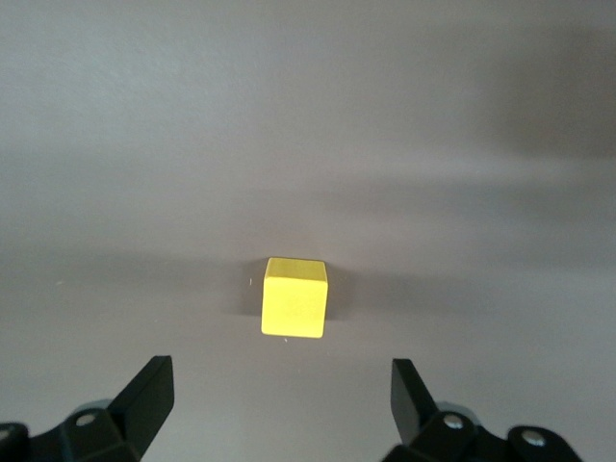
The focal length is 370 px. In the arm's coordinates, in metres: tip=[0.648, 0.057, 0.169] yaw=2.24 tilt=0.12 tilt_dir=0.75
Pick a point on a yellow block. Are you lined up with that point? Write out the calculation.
Yellow block: pixel (294, 283)
Spot straight below the gripper: (293, 264)
Offset right in the image ≈ 0.002 m
Offset up in the image ≈ -0.008 m
Image right, in the arm's axes = (cos(yaw), sin(yaw)) = (cos(2.24), sin(2.24)) = (-0.620, 0.784)
Image up, in the arm's axes = (-sin(yaw), cos(yaw)) = (-0.784, -0.620)
Move = offset right × image right + offset up × image up = 0.002 × (-0.620, 0.784) + (-0.008) × (-0.784, -0.620) = (0.005, 0.007) m
Target = tip + move = (0.648, 0.057) + (0.005, 0.007) = (0.653, 0.064) m
Length of the move = √(0.005² + 0.007²) = 0.009 m
Lined up (within 0.02 m)? 0.009 < 0.02, so yes
